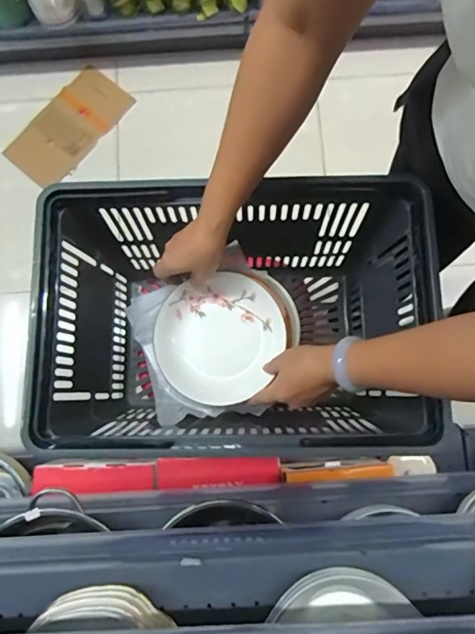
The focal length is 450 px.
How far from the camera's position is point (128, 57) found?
1267 millimetres

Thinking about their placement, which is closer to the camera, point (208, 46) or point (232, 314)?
point (232, 314)

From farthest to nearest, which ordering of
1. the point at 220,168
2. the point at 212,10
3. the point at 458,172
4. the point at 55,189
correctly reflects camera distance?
the point at 212,10 → the point at 55,189 → the point at 220,168 → the point at 458,172

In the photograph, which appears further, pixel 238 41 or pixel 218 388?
pixel 238 41

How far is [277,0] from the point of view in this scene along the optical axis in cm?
37.1

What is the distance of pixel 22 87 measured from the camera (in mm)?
1305

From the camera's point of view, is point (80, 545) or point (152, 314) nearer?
point (80, 545)

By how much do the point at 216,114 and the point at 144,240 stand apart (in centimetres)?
91.7

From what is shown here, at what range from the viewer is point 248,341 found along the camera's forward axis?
59.7 cm

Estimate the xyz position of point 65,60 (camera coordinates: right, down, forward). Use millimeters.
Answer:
(-482, -720, 1267)

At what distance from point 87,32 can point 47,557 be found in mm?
1266

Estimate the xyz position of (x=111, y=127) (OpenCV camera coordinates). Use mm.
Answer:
(-360, -541, 1292)

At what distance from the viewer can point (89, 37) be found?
1222 mm

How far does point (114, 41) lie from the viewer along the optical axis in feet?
4.037

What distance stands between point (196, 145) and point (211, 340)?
1.004 meters

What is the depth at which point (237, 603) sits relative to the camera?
472 millimetres

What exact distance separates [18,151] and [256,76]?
1.048 meters

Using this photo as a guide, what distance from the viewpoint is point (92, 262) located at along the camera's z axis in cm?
64.0

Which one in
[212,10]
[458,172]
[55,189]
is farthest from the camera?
[212,10]

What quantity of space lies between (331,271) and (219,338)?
25.7 centimetres

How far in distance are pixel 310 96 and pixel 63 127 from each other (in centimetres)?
104.9

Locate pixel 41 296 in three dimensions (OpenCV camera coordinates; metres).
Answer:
(-0.229, -0.024, 0.528)

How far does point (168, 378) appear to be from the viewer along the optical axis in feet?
1.914
